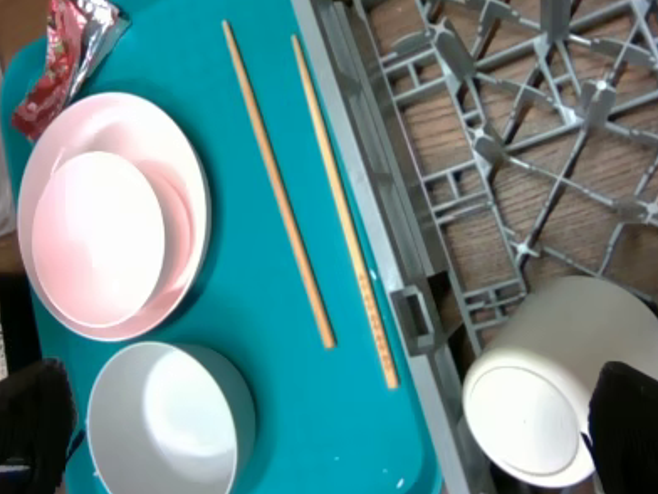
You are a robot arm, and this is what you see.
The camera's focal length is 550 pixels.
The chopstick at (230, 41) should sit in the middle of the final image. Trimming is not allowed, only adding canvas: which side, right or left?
left
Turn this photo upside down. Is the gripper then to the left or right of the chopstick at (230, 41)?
left
